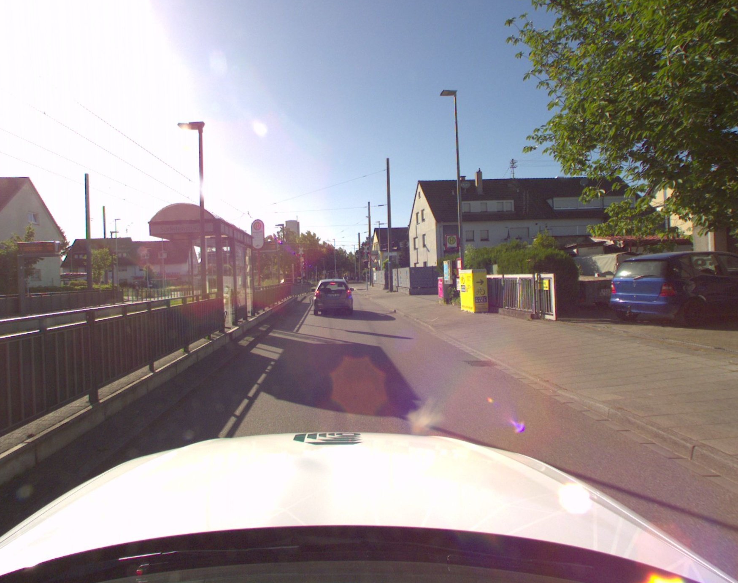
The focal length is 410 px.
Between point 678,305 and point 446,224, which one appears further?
point 446,224

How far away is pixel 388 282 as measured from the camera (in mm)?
41306

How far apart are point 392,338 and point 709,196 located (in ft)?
21.0

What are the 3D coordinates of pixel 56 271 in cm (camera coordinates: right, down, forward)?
(-3341, -214, 3991)

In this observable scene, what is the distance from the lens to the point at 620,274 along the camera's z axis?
34.5 ft

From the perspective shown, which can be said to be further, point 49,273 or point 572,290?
point 49,273

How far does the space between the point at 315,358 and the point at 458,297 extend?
11632 millimetres

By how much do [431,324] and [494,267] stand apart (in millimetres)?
4121

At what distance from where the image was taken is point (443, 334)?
11.2 m

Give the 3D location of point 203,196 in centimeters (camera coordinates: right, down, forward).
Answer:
(-363, -204, 846)

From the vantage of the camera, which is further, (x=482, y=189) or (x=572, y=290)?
(x=482, y=189)

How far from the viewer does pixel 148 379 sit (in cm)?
501

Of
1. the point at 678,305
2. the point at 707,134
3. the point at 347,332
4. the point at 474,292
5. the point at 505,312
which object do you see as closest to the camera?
the point at 707,134

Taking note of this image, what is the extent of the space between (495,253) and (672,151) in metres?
11.4

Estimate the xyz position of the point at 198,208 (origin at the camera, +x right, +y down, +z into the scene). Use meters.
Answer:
(-4.09, -1.95, 9.24)

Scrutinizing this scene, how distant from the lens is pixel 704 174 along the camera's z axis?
268 inches

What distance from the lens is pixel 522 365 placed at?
718 cm

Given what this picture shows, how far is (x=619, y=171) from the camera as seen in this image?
7842 mm

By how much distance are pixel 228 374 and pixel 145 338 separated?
1.54m

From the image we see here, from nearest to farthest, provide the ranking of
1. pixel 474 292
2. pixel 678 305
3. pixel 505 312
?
pixel 678 305
pixel 505 312
pixel 474 292

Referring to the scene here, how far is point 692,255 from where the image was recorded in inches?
382

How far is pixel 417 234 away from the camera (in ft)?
156

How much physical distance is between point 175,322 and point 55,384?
2.98 metres
